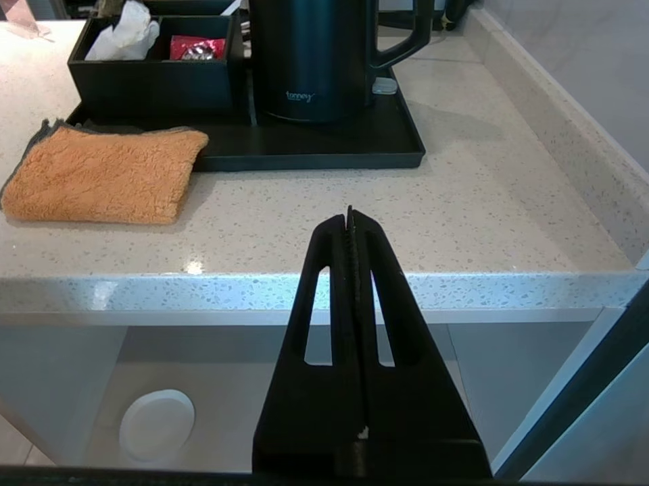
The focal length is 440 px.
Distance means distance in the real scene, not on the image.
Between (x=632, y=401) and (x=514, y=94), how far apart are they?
0.34 metres

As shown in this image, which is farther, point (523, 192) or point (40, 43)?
point (40, 43)

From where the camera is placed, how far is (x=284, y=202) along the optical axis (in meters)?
0.37

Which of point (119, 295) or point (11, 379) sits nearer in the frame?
point (119, 295)

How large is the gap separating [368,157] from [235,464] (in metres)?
0.45

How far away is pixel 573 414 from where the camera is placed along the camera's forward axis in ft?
1.40

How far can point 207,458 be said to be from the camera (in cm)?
57.4

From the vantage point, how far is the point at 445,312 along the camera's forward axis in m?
0.34

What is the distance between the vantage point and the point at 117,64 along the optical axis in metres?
0.42

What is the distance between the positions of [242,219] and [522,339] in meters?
0.34

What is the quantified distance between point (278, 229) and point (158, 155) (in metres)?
0.12

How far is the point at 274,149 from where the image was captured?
421 mm

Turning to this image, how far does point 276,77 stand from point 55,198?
0.23 metres

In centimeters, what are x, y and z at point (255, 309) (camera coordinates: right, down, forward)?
(-5.2, 5.0, 31.9)

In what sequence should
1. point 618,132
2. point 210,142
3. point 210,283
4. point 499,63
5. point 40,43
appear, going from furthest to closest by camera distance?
point 40,43, point 499,63, point 210,142, point 618,132, point 210,283

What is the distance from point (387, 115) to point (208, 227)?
23.8 cm

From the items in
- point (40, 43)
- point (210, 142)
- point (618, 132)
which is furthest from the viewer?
point (40, 43)

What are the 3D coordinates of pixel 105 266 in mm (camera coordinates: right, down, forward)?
(-159, 18, 308)

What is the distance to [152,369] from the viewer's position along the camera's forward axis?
66.3 centimetres

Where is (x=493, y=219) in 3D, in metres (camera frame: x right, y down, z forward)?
(0.137, -0.019, 0.358)

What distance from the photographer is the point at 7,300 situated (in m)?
0.31

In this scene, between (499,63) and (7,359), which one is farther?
(499,63)

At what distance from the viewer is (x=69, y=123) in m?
0.43
